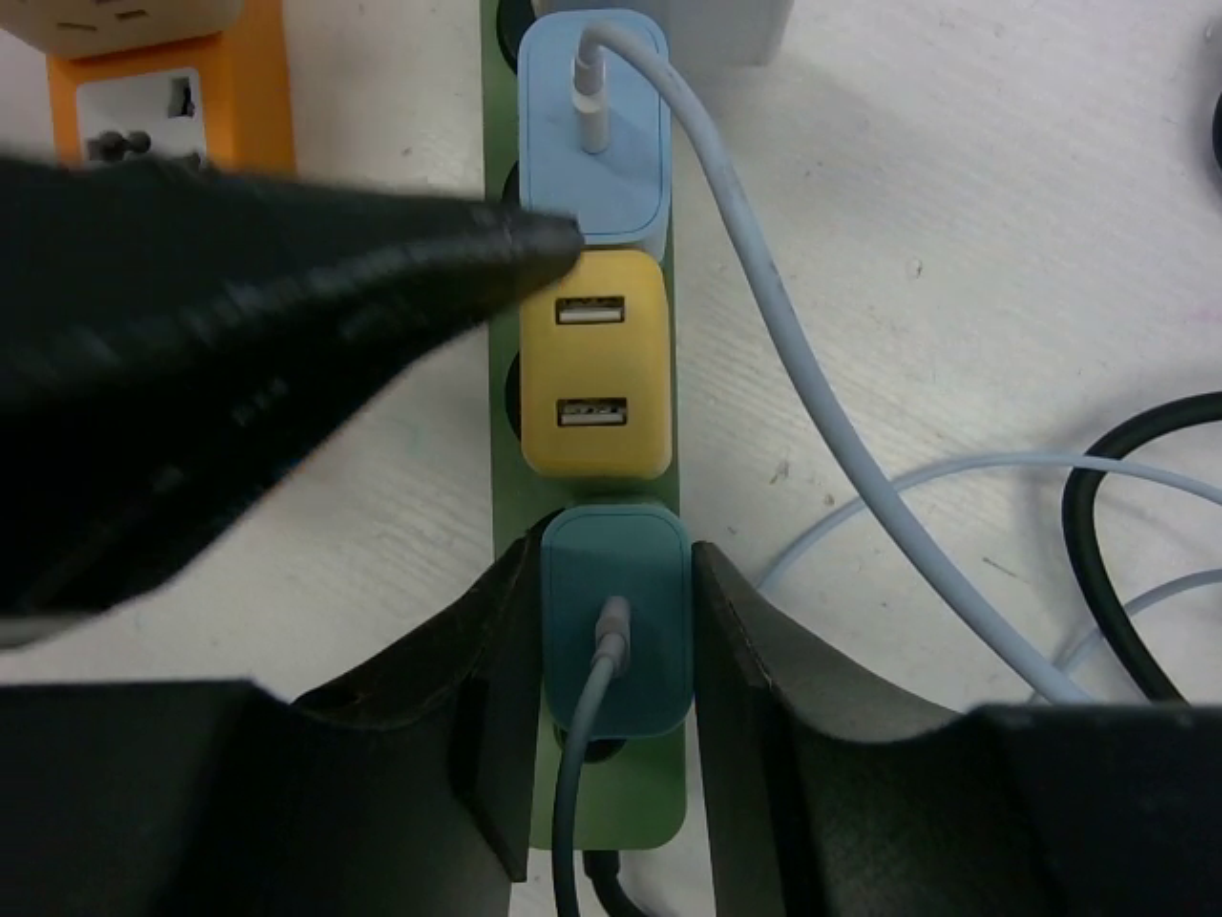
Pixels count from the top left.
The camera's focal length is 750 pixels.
how wide is the yellow plug at [596, 329], more than 4 centimetres? Yes or no?
Answer: no
Along whichever side is longest, how long is the yellow plug at [596, 329]? A rough figure will do. Spell it out.
Answer: four centimetres
From the camera, how far is the teal charger at [617, 190]? A rough figure will do. Spell it out.
Answer: thirteen centimetres
Tell me the distance from the viewpoint to the yellow plug at [596, 329]. A rough figure will do. Spell it out.
Answer: thirteen centimetres
